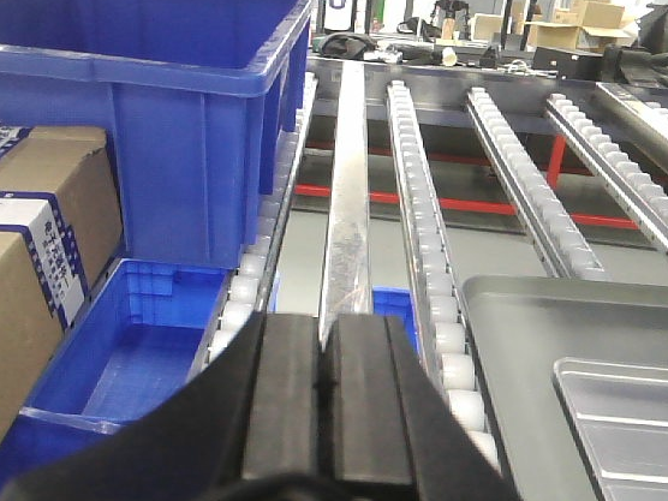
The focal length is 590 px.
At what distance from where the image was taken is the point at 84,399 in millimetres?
1010

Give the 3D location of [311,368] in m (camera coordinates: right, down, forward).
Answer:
(-0.004, 0.020, 0.100)

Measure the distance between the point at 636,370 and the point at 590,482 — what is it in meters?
0.108

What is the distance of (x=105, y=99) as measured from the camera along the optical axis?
1.327 feet

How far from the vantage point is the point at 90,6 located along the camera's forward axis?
0.750 metres

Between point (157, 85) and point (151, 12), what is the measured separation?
47.4 centimetres

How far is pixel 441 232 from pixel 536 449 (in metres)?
0.279

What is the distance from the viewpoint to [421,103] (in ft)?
3.707

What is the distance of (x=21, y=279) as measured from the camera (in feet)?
1.029

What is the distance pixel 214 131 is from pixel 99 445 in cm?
36.2

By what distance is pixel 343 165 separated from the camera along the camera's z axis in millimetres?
722

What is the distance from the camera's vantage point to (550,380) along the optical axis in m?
0.421

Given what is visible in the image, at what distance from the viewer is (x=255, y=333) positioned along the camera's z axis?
4.23 inches

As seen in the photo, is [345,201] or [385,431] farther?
[345,201]

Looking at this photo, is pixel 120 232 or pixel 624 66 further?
pixel 624 66

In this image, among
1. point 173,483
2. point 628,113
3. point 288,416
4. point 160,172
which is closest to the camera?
point 173,483

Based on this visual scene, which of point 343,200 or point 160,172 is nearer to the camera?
point 160,172

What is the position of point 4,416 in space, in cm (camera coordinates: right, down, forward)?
(-17.4, 8.7, 31.1)

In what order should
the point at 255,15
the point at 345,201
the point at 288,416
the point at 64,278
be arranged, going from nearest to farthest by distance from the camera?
the point at 288,416
the point at 64,278
the point at 345,201
the point at 255,15

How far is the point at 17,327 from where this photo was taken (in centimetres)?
31.5

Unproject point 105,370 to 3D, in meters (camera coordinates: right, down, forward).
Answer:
(-0.416, 0.218, 1.074)

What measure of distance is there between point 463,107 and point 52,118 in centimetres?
85.1

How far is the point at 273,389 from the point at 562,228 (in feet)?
1.872
